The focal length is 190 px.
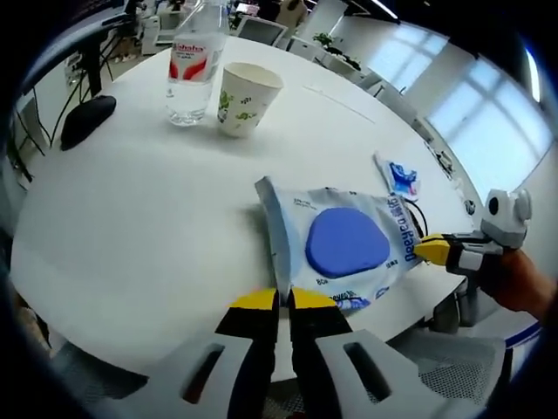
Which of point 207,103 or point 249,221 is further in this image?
point 207,103

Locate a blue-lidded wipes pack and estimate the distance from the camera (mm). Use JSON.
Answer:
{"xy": [342, 247], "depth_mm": 159}

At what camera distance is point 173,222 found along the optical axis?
0.430ft

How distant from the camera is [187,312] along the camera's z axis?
0.102 m

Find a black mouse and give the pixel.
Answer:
[85, 120]

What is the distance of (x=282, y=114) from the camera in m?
0.285

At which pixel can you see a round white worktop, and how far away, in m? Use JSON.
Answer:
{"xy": [131, 201], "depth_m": 0.120}

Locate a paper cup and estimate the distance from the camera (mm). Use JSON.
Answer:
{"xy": [244, 98], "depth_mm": 159}

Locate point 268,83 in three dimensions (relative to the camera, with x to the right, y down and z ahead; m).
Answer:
(-0.019, -0.142, 0.175)

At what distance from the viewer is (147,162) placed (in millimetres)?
143

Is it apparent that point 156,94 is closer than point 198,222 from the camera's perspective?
No

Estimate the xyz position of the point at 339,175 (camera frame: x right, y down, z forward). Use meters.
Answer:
(0.080, -0.048, 0.258)

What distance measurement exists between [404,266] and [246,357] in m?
0.206

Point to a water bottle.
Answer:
(193, 61)

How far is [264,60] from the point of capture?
1.514 feet

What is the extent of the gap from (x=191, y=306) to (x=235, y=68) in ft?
0.777

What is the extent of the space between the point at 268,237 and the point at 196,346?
0.378ft

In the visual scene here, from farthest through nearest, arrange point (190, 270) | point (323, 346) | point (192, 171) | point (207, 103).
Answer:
point (207, 103) → point (192, 171) → point (190, 270) → point (323, 346)

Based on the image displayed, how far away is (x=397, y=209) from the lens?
0.212m

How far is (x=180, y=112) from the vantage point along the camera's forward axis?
16.7cm

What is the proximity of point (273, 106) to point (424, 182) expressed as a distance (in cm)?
52.9

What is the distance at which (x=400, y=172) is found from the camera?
0.330 m
